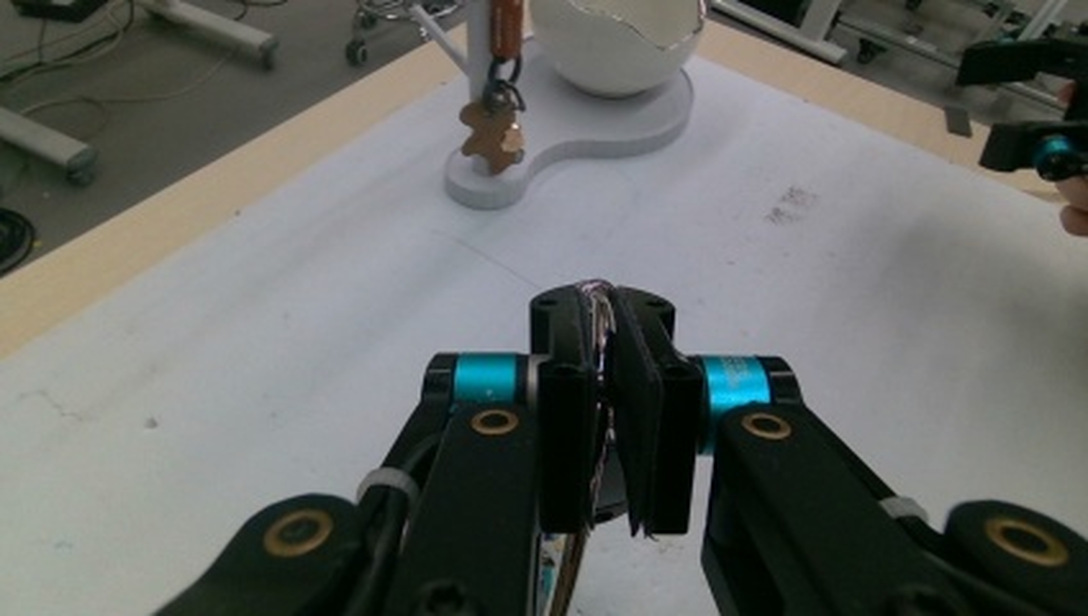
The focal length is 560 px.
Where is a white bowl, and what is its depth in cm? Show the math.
Location: (617, 44)
Opposite edges: (542, 48), (694, 48)
Span in pixels = 694 − 542 = 152 px
Real span ≈ 11.1 cm
Depth = focal length × real span / span in pixels = 560 × 11.1 / 152 = 40.9 cm
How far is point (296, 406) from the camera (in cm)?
28.5
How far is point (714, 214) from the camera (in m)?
0.394
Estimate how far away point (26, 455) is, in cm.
26.1
